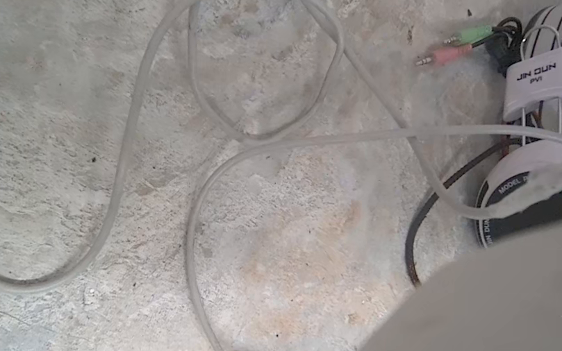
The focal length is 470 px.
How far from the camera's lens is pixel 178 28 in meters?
0.233

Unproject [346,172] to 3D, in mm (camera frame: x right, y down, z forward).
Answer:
(38, 0, 293)

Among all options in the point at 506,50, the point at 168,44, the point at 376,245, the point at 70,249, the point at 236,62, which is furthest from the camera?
the point at 506,50

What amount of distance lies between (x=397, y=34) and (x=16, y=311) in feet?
0.871

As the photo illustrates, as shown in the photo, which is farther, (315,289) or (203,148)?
(315,289)

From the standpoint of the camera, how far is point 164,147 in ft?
0.747

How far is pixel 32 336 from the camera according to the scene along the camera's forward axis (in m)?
0.191

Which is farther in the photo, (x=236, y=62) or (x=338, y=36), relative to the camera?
(x=338, y=36)

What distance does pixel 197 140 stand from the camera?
0.238 metres

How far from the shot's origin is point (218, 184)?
244 millimetres

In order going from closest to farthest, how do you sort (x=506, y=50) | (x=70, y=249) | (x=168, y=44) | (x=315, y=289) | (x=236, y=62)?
(x=70, y=249) < (x=168, y=44) < (x=236, y=62) < (x=315, y=289) < (x=506, y=50)

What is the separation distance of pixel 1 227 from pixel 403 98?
247mm

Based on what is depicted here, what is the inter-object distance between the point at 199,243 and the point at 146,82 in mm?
79

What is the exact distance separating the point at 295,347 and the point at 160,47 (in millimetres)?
173

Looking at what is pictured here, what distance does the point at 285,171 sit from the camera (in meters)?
0.268

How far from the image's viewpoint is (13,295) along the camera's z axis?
18.8 centimetres

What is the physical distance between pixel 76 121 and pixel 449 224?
0.853ft

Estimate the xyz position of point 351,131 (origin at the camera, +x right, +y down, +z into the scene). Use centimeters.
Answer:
(4.1, -2.3, 29.5)

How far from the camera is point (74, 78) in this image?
0.672 feet

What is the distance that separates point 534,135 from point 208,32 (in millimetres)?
232

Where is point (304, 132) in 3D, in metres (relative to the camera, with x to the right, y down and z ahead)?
(0.012, -0.021, 0.276)

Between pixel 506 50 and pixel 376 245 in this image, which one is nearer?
pixel 376 245

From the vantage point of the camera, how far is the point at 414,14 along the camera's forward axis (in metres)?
0.324
